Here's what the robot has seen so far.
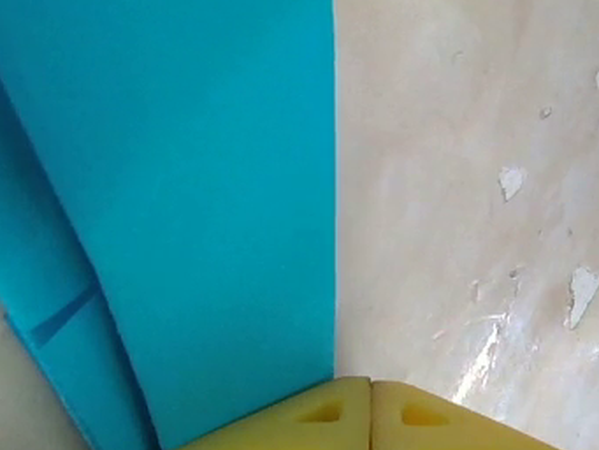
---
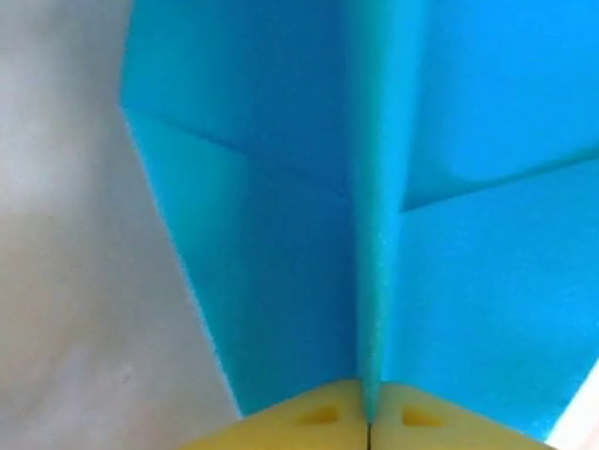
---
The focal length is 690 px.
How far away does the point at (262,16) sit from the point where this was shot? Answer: 8.1 cm.
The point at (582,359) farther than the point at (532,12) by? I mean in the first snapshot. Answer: 3.8 cm.
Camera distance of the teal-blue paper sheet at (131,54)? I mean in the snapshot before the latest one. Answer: 6.1 cm.
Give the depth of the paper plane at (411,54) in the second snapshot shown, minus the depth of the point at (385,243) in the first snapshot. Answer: -2.5 cm.
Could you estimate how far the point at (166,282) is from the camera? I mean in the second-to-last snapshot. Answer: 7.0 cm.
